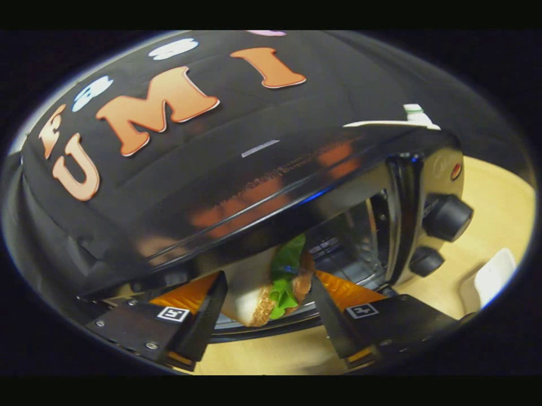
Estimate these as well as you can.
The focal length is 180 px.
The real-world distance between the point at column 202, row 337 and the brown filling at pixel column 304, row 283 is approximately 9.4 centimetres.
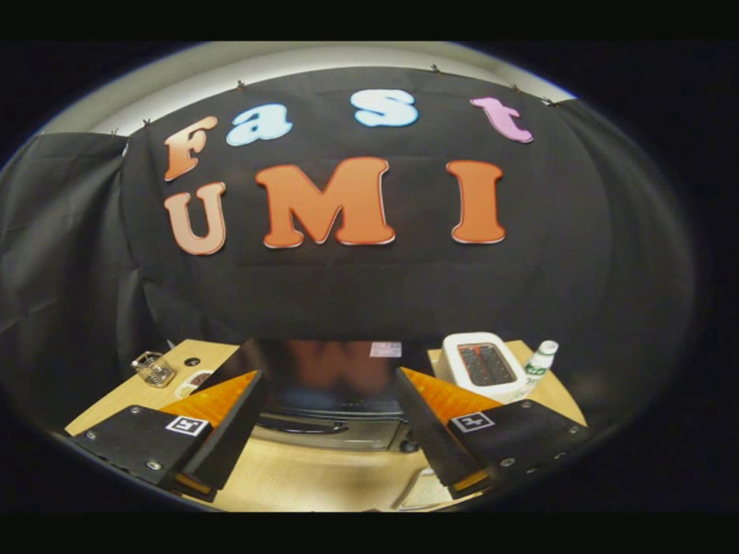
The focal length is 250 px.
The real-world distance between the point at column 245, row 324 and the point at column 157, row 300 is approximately 51.7 centimetres.
